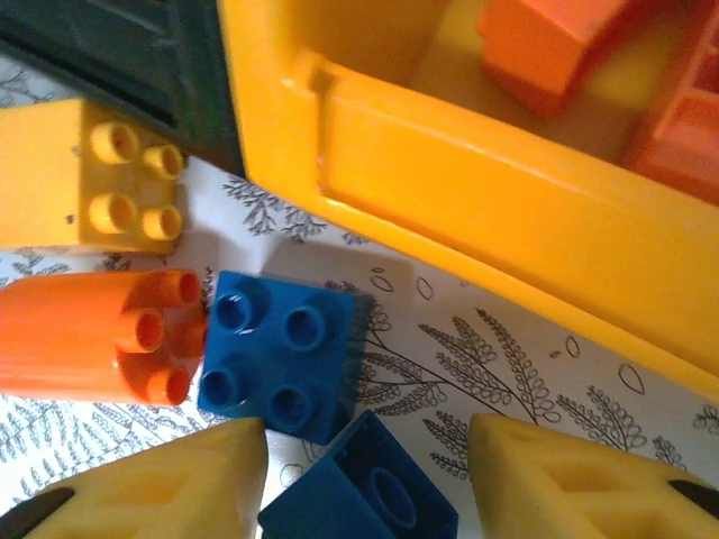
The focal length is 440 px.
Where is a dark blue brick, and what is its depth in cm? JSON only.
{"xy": [285, 341], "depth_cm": 8.8}
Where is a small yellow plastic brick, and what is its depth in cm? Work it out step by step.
Position in the image: (88, 176)
Opposite edges: (88, 248), (93, 103)
Size in pixels = √((93 − 88)² + (248 − 103)²) = 145 px
True size ≈ 3.2 cm
Distance from the camera = focal length × true size ÷ size in pixels = 440 × 3.2 ÷ 145 = 9.7 cm
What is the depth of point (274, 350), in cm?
9.1
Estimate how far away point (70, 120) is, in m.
0.093
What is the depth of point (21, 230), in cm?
9.5
